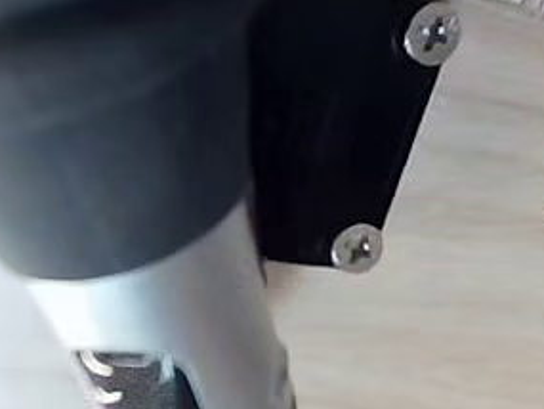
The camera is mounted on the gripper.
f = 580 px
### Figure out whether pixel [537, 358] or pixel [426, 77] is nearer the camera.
Pixel [426, 77], it seems.

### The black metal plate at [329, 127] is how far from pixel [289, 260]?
My estimate is 1.0 inches.

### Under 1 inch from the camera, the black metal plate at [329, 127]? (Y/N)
N

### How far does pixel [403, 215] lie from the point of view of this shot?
Approximately 4.0 inches.

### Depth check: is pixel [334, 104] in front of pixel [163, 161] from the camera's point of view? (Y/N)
N

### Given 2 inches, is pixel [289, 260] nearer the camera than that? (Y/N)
N

